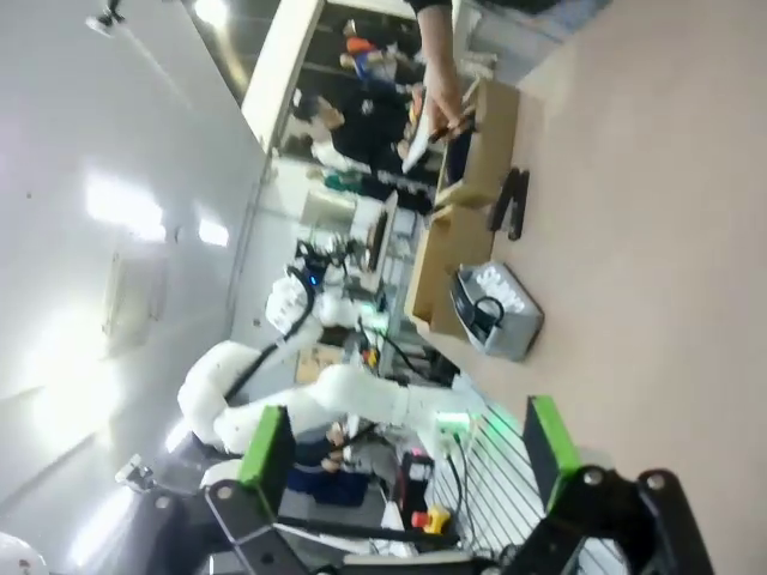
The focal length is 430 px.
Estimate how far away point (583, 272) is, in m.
0.468
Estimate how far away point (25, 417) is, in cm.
164.0
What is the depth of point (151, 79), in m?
2.262
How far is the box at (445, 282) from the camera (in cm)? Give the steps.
Actual size ≈ 23.4 cm
Endpoints: (432, 332), (466, 208)
Apparent size = √((466 − 432)² + (332 − 208)²) = 129 px
Distance from the camera = focal length × actual size ÷ apparent size = 430 × 23.4 ÷ 129 = 78.0 cm
